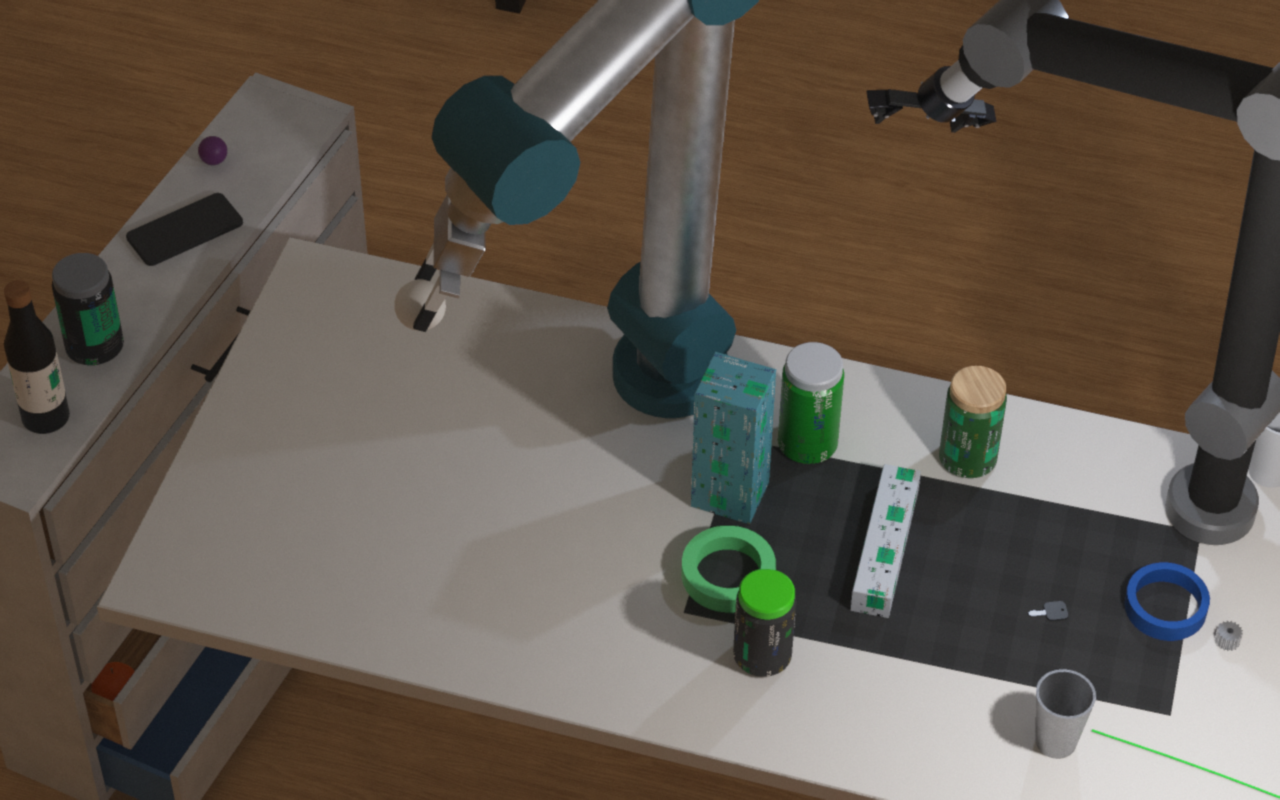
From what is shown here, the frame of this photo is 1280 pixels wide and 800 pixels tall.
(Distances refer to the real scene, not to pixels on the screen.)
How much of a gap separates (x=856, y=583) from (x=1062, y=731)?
30.7cm

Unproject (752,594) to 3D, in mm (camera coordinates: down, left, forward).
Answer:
(216, -125, 3162)

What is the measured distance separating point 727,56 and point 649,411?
0.54 meters

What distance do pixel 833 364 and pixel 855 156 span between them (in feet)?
5.01

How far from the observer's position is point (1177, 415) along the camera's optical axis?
4456 millimetres

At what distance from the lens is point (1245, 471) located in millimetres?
3314

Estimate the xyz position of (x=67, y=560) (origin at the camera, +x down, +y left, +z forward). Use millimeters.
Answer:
(203, 724, 3608)

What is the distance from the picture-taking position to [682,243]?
3308 millimetres

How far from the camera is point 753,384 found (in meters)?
3.26

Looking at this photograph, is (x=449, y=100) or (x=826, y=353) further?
(x=826, y=353)

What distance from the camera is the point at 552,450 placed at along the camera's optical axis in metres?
3.46

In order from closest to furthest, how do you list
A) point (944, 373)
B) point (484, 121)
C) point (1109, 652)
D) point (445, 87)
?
point (484, 121), point (1109, 652), point (944, 373), point (445, 87)

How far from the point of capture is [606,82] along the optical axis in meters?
2.98

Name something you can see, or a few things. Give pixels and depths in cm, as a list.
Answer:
- cup [1062,711]: 317.9 cm
- ball [414,303]: 312.6 cm

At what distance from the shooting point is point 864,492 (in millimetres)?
3419

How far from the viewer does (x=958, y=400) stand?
10.963 ft

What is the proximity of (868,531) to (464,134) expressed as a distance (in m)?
0.73

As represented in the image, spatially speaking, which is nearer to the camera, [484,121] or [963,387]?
[484,121]
